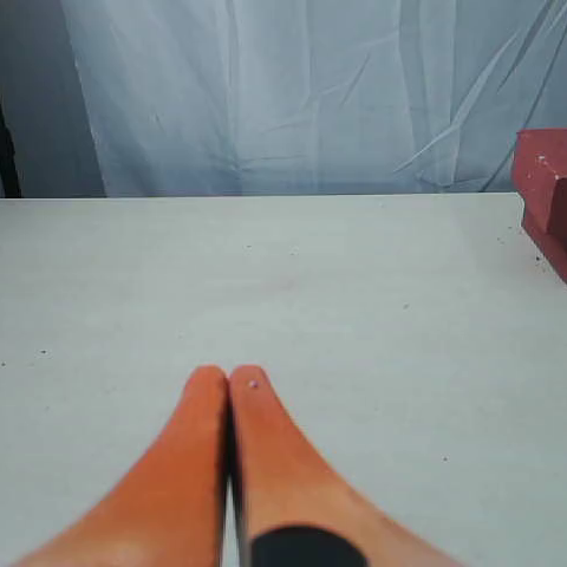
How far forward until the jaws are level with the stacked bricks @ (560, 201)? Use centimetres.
34.4 cm
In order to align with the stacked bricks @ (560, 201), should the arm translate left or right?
right
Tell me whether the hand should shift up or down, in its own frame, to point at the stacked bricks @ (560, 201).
down
